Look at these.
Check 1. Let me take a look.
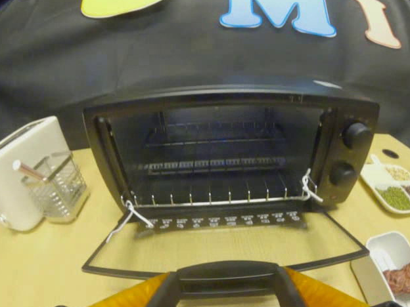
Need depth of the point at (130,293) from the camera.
~94 millimetres
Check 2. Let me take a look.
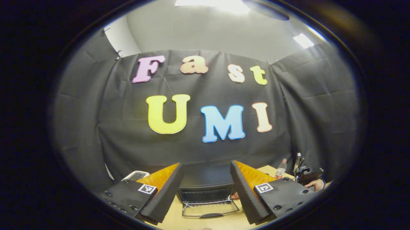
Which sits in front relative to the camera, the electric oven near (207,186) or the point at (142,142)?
the electric oven near (207,186)
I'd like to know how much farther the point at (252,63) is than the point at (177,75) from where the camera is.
~176 millimetres
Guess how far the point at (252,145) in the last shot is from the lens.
~812 millimetres
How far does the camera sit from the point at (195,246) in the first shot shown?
~252 millimetres
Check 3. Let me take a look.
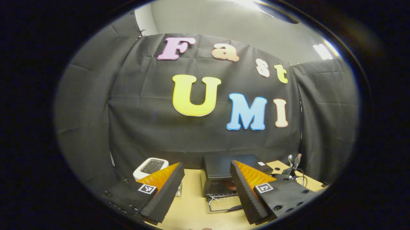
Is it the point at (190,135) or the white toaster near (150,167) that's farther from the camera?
the point at (190,135)
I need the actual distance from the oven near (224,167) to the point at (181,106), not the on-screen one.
~516 millimetres
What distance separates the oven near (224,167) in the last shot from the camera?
~434 millimetres
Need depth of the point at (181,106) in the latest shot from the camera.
~688 millimetres
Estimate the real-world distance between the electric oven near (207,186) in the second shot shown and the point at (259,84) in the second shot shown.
~1129 millimetres
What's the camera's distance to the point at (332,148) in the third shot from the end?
~225 millimetres
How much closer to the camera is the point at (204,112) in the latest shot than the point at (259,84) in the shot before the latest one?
225 millimetres
